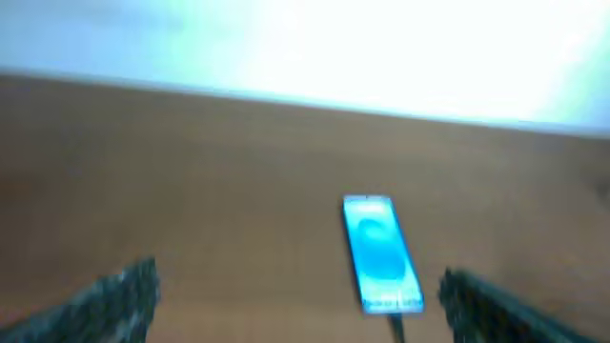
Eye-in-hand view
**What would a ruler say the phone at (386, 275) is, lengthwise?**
16.2 cm.

